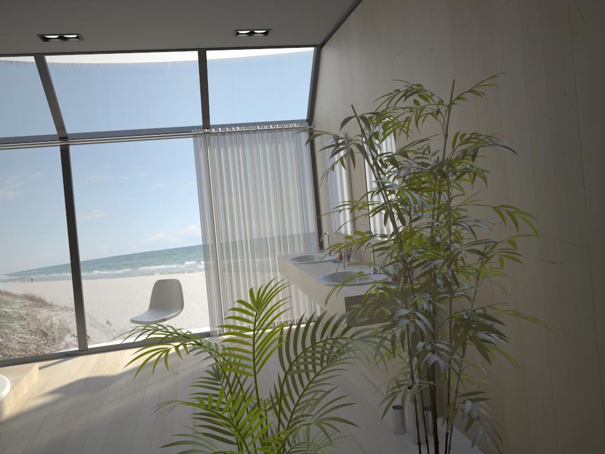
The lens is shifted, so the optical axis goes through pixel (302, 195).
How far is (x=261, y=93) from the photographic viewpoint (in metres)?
15.5

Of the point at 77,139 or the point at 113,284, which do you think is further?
the point at 113,284

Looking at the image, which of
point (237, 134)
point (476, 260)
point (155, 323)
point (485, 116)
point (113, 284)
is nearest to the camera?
point (485, 116)

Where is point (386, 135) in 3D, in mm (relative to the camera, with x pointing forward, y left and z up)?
(1693, -273, 194)

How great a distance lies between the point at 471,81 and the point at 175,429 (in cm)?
263

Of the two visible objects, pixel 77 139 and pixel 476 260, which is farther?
pixel 77 139

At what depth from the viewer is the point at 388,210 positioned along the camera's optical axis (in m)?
1.75

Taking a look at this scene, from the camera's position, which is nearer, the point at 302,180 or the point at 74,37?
the point at 74,37

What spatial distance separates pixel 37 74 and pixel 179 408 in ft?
43.4

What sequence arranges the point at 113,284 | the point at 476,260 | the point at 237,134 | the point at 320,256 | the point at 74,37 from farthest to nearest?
the point at 113,284
the point at 237,134
the point at 320,256
the point at 74,37
the point at 476,260

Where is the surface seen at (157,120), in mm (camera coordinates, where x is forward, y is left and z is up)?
(15207, 4217, 2171)

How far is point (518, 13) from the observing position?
206 cm

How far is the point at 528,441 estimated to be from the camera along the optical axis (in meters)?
2.25

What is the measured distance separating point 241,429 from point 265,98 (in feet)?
46.7

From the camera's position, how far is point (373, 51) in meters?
3.64

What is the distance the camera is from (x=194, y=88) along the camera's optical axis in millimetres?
15391

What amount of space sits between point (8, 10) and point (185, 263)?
12374 mm

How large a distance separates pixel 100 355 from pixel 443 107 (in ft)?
13.3

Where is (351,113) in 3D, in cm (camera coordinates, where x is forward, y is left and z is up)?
(423, -40, 66)

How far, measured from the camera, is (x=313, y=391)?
5.60 ft

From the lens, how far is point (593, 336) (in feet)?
5.96

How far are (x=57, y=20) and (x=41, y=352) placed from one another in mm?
12662

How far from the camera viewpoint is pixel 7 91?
45.1ft
